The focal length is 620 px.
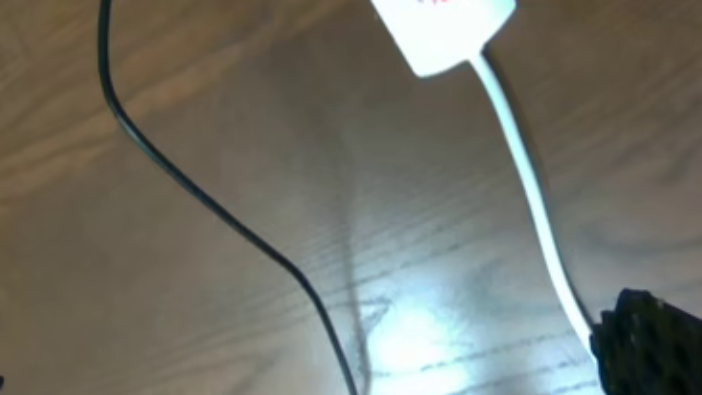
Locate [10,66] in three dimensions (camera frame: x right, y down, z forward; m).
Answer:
(-0.246, -0.094, 0.416)

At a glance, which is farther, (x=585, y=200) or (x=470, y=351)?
(x=470, y=351)

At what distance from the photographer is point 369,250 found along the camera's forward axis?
0.41 meters

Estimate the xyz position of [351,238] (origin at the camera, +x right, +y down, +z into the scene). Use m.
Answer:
(-0.001, 0.026, 0.411)

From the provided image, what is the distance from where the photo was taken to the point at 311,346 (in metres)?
0.44

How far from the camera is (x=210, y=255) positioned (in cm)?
43.0

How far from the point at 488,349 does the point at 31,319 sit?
33.9 centimetres

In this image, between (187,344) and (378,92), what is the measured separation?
0.23m

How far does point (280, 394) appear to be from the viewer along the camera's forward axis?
0.45 m

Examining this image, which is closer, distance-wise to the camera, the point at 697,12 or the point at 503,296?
the point at 697,12

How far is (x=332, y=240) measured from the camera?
413 mm

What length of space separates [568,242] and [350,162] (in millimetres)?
137

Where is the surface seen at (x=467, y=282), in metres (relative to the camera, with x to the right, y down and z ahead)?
(0.070, 0.052, 0.407)

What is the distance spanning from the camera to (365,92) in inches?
15.09

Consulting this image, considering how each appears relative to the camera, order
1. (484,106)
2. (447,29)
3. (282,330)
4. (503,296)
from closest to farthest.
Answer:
1. (447,29)
2. (484,106)
3. (503,296)
4. (282,330)

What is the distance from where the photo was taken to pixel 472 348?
1.372 feet

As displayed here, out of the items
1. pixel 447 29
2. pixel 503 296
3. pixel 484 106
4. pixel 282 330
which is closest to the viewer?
pixel 447 29

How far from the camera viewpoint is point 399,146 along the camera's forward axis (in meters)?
0.39

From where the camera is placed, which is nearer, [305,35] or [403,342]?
[305,35]

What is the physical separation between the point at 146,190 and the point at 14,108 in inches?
4.67

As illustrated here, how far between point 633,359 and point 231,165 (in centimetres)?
34.4

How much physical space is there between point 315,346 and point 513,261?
142 mm

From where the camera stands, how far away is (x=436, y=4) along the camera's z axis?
1.126 feet
